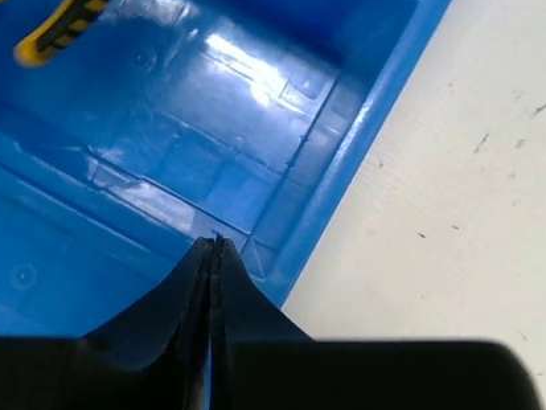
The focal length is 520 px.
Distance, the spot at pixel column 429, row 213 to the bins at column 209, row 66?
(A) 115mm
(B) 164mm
(B)
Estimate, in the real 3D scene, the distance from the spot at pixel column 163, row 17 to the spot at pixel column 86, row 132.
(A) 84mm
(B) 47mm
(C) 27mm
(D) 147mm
(A)
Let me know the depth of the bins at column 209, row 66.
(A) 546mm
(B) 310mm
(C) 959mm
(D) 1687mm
(B)
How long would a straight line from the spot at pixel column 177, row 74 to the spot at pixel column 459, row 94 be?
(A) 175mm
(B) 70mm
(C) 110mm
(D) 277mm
(A)
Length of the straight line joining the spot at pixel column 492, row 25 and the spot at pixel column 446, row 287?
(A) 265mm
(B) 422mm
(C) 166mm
(C)
